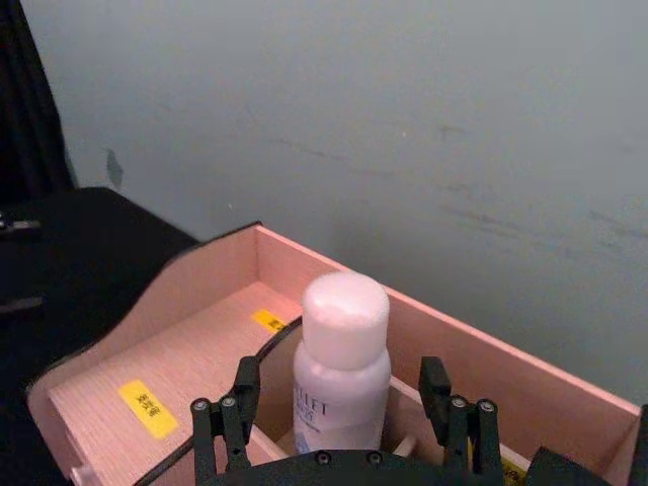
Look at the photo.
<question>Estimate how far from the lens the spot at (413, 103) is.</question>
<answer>30.1 cm</answer>
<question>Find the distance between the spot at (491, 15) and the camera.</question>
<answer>24.5 cm</answer>
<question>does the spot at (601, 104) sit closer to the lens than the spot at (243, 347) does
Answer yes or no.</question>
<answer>yes</answer>
